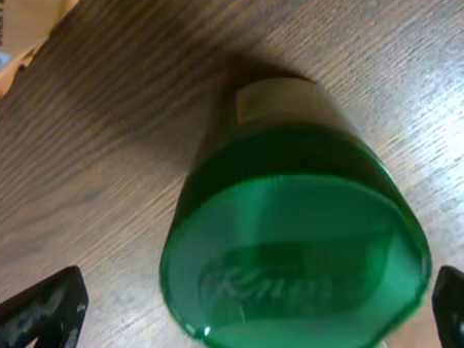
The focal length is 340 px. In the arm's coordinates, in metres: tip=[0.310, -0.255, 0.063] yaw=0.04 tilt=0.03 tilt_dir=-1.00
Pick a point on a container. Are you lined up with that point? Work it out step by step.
Container: pixel (297, 256)
Where the gripper would land: (262, 284)
Offset right in the picture: about 0.008 m
Offset up in the picture: about 0.019 m
Picture right, in the arm's axes = (cos(yaw), sin(yaw)) = (cos(0.04), sin(0.04)) = (0.999, 0.040)
Picture up, in the arm's axes = (-sin(yaw), cos(yaw)) = (-0.040, 0.999)
Move = offset right * picture right + offset up * picture up = 0.008 * (0.999, 0.040) + 0.019 * (-0.040, 0.999) = (0.007, 0.019) m
Target = tip + move = (0.310, -0.255) + (0.007, 0.019) = (0.317, -0.236) m
Length of the move = sqrt(0.007^2 + 0.019^2) = 0.02025 m
Lined up (within 0.02 m)? 0.02025 >= 0.02, so no
